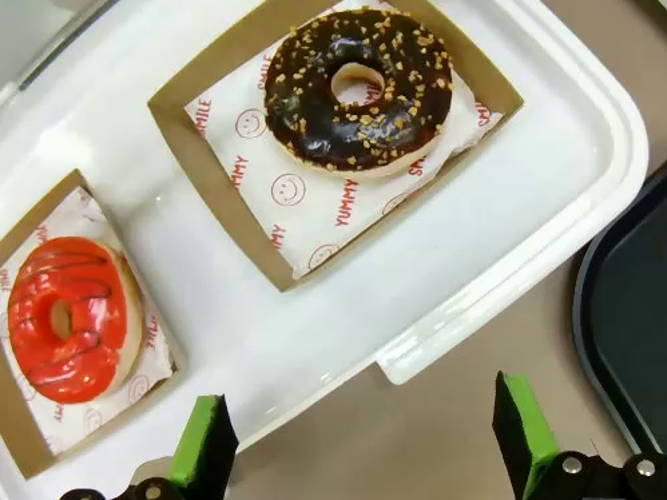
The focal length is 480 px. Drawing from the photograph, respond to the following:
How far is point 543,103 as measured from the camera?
22.7cm

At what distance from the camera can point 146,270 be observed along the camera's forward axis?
258 millimetres

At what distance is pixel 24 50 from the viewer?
0.259m

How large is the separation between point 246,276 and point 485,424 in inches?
5.62

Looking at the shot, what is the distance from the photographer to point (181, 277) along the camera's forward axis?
0.253 meters

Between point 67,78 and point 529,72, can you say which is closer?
point 529,72

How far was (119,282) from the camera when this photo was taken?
0.752 ft

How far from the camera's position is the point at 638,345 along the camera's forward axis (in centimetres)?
21.2

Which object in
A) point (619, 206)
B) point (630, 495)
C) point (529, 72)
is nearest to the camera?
point (630, 495)

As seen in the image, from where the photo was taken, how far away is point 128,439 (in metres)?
0.245

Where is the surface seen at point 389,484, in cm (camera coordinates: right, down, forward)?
(2.9, 11.9, 22.5)

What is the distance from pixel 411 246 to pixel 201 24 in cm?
18.9

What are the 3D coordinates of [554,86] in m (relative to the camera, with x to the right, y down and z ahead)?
(0.114, -0.084, 0.222)

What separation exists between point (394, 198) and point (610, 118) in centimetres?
11.8

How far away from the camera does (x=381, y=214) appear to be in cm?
23.4

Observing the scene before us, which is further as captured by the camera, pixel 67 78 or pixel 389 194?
pixel 67 78

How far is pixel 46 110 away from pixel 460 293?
29.5 centimetres

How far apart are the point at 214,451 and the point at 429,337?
0.119 meters

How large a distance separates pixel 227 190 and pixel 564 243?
16.8 cm

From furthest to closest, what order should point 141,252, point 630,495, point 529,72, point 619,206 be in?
point 141,252 → point 529,72 → point 619,206 → point 630,495

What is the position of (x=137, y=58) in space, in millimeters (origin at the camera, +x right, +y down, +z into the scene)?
(-127, -125, 281)

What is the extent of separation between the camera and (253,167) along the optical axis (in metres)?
0.252

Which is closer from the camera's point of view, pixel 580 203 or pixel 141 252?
pixel 580 203
